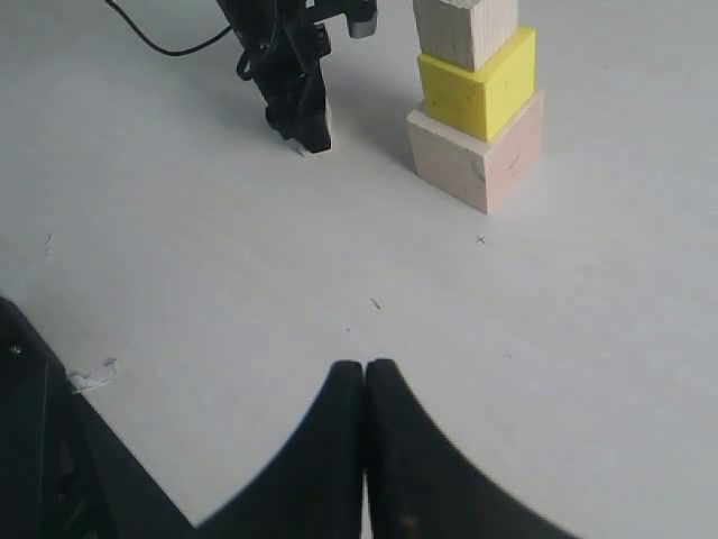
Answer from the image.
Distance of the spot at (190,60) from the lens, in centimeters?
72
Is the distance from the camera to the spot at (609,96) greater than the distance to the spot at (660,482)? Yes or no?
Yes.
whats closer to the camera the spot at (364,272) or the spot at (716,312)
spot at (716,312)
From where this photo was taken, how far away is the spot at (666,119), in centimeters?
50
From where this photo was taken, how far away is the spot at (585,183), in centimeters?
48
